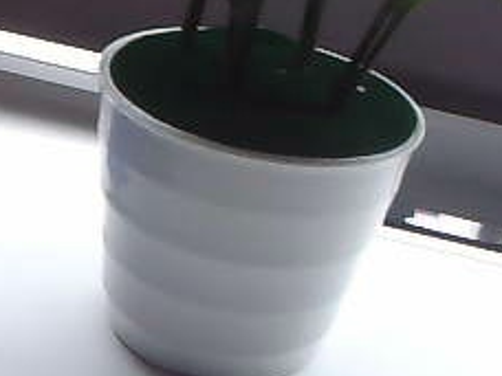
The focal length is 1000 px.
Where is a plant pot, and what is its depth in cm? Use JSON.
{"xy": [232, 245], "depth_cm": 42.2}
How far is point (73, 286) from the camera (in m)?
0.519
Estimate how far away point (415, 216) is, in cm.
67.6
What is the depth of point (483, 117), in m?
0.765
